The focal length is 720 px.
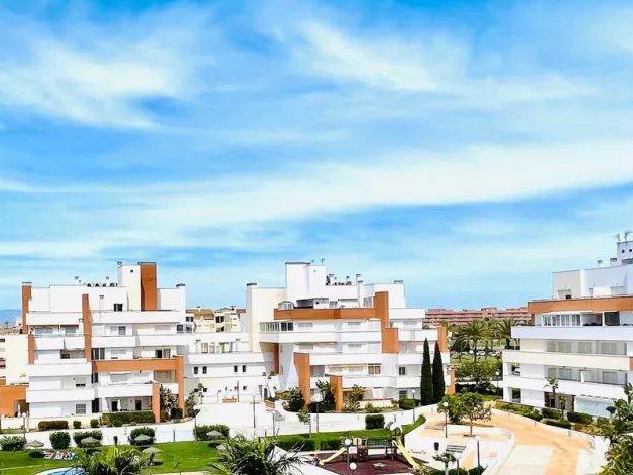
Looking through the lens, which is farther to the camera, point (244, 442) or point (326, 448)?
point (326, 448)

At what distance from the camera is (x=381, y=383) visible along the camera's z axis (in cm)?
5591

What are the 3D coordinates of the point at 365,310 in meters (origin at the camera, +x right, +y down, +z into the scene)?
(3.29, 5.78, 56.26)

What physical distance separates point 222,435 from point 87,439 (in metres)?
8.09

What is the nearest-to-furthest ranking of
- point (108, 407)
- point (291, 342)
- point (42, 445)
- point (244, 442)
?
point (244, 442) → point (42, 445) → point (108, 407) → point (291, 342)

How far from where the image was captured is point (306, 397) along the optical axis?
5338 cm

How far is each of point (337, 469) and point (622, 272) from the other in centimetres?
2532

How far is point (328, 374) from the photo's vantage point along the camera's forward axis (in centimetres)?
5474

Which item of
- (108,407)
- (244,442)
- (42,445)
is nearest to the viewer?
(244,442)

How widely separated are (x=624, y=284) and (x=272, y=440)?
4038cm

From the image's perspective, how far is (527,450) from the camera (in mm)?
40456

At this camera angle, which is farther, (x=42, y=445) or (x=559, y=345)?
(x=559, y=345)

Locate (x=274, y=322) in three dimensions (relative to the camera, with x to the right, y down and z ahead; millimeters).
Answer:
(-3699, 7133, 59066)

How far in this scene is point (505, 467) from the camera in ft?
119

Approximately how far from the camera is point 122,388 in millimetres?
46610

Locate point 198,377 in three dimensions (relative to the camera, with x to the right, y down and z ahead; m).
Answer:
(-9.41, 11.12, 55.16)

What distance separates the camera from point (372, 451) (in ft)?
136

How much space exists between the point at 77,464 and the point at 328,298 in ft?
145

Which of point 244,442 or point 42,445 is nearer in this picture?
point 244,442

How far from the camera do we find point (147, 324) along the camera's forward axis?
1964 inches

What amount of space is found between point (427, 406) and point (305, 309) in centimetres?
1150

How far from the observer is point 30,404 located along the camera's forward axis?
43.7 m

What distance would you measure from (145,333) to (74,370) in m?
6.35
